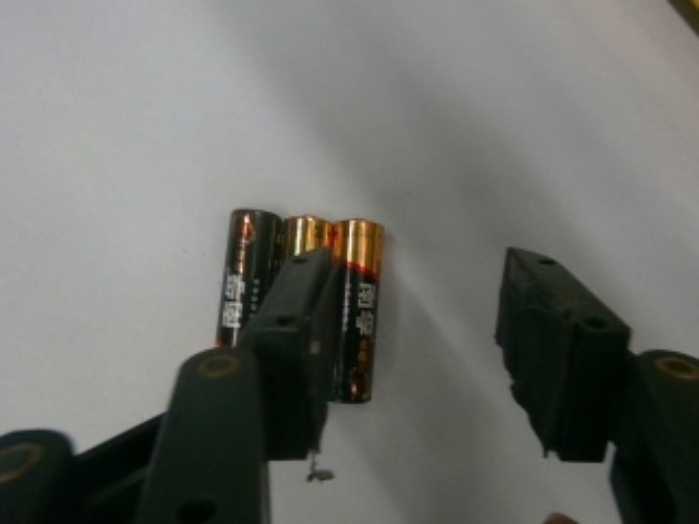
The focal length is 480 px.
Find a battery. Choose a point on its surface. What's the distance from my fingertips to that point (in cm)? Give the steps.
Where the fingertips would meet: pixel (408, 289), depth ~ 11.2 cm
Battery: pixel (359, 234), depth ~ 13.1 cm
Forward = object depth - fingertip depth = 13.1 - 11.2 = 1.9 cm
Right of the fingertips ~ -1.2 cm
Down from the fingertips ~ -1.4 cm
Total distance = sqrt(forward**2 + right**2 + down**2) = sqrt(1.9**2 + (-1.2)**2 + (-1.4)**2) = 2.6 cm
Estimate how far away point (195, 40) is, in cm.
14.7
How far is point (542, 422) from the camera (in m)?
0.082
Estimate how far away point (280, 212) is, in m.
0.142
